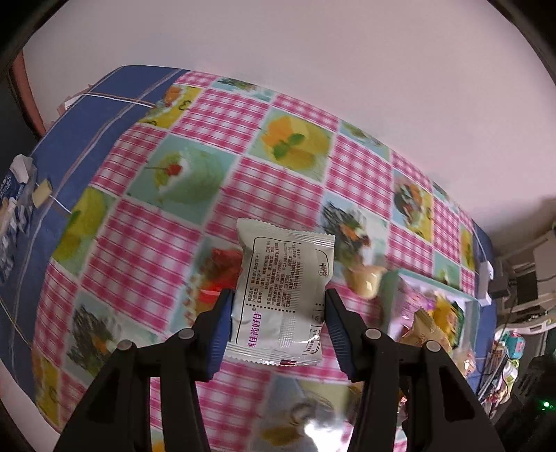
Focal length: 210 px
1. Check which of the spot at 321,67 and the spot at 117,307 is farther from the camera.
spot at 321,67
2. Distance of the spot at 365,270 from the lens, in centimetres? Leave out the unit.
22.7
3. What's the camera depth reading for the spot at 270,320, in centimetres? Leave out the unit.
10.4
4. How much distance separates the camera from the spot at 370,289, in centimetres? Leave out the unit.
23.3
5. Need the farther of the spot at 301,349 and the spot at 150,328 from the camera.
spot at 150,328
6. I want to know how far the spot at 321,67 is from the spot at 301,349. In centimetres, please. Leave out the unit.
39.0
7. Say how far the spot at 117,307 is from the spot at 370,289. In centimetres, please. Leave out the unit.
28.9
